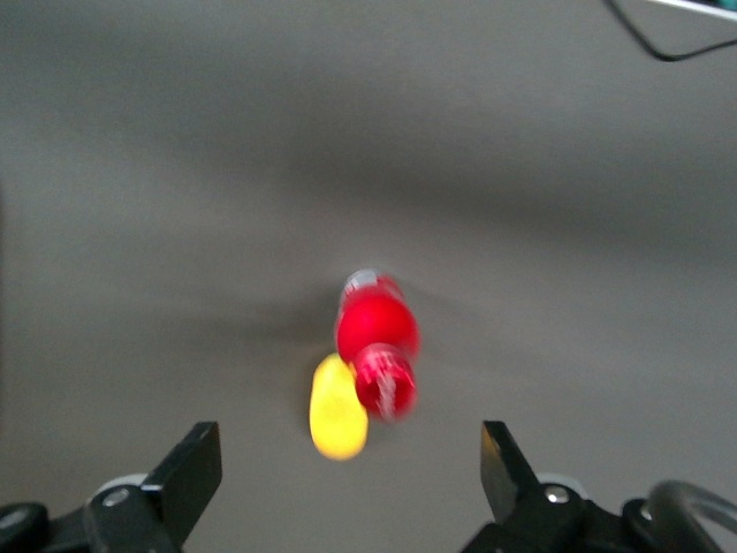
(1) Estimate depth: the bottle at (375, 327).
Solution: About 24 cm
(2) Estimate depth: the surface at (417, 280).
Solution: About 37 cm
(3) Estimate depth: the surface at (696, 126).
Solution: About 37 cm
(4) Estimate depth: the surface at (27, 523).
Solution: About 9 cm
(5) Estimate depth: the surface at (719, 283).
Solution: About 39 cm
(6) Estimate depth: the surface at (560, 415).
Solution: About 40 cm
